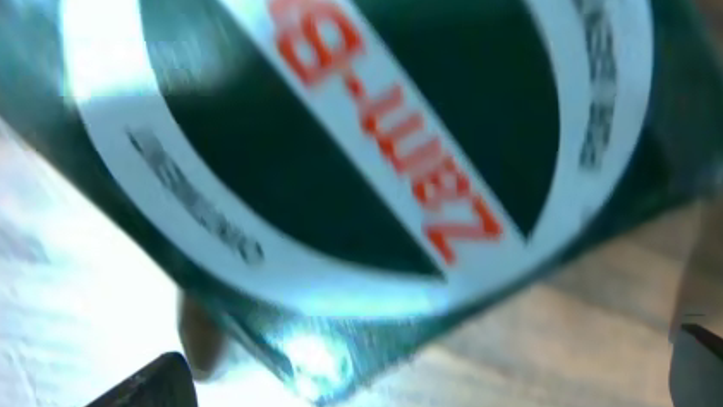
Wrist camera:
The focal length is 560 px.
pixel column 244, row 95/pixel column 419, row 404 closer to camera: Pixel column 244, row 95.
straight-line distance pixel column 648, row 242 to the small green box at pixel column 370, row 100: 59 millimetres.
camera-to-small green box at pixel column 370, row 100 distance: 53 millimetres.
viewer distance to pixel column 215, row 285: 65 millimetres.
range to pixel column 399, row 277: 61 millimetres.
pixel column 19, row 115 observed depth: 57 millimetres.
spatial distance pixel column 244, row 95 to pixel column 419, row 404: 74 millimetres.
